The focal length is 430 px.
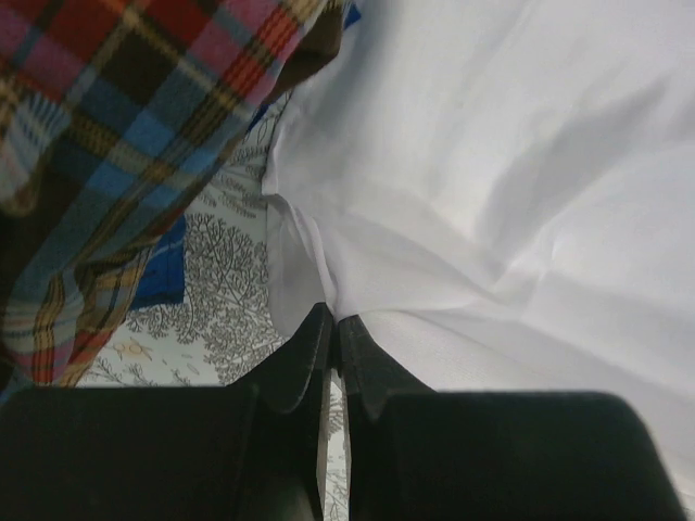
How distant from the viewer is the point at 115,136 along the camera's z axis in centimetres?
8.2

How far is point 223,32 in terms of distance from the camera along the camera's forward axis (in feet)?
0.253

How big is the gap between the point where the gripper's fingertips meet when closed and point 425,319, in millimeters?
58

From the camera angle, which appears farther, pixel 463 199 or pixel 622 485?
pixel 463 199

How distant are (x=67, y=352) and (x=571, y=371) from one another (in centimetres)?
21.3

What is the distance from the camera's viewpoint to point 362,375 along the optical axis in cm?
8.5

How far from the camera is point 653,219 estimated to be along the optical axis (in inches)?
6.50

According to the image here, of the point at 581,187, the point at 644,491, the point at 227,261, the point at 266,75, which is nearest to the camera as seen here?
the point at 644,491

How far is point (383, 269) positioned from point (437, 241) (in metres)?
0.025

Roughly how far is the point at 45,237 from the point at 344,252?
0.109 metres

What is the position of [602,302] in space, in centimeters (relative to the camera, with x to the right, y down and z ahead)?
(11.5, 1.6, 18.4)

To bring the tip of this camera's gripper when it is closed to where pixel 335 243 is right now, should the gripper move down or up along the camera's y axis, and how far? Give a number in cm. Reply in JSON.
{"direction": "up", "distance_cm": 2.7}

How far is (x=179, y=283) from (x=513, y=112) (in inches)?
6.47

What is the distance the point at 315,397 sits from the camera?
0.242 feet

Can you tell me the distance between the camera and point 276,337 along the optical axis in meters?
0.227

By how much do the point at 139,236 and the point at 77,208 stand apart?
0.020m

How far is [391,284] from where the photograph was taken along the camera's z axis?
18.1 cm

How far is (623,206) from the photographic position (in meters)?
0.164

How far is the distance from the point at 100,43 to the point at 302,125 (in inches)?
3.76

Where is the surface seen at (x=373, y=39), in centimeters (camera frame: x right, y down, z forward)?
(1.2, -7.6, 14.3)

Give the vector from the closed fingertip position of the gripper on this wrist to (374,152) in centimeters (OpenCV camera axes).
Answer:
(1.4, -6.0, 0.9)

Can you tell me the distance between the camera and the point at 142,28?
0.240 ft

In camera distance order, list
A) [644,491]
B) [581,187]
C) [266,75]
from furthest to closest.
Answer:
[581,187] > [266,75] > [644,491]

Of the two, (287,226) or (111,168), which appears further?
(287,226)

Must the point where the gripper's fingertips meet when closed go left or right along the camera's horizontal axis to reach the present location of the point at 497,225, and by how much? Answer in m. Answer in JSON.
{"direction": "right", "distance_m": 0.064}

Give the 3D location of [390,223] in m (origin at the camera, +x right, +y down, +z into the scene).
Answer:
(0.020, -0.016, 0.169)
